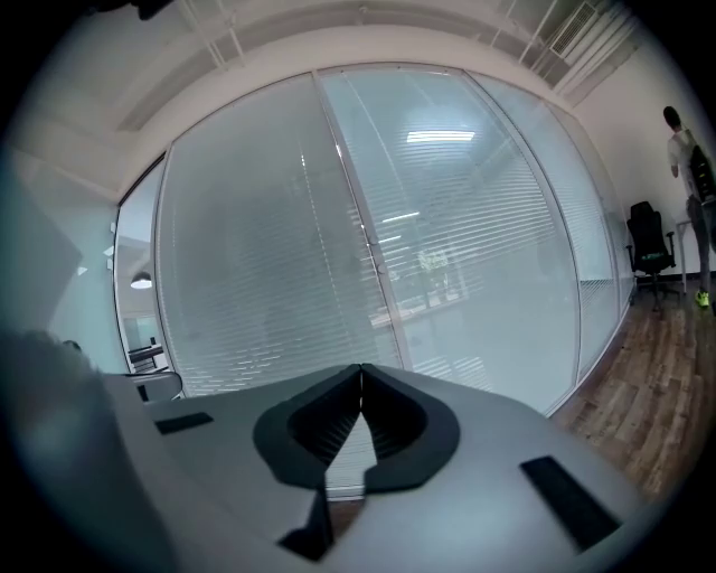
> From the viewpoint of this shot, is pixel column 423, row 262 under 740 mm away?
yes
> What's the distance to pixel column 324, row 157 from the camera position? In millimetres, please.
roughly 595 mm
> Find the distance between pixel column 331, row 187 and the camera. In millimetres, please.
roughly 593 mm
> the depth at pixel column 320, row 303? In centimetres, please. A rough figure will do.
roughly 59 cm
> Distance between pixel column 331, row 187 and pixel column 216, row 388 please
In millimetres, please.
roughly 1032 mm
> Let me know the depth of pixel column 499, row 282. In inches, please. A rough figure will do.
roughly 22 in
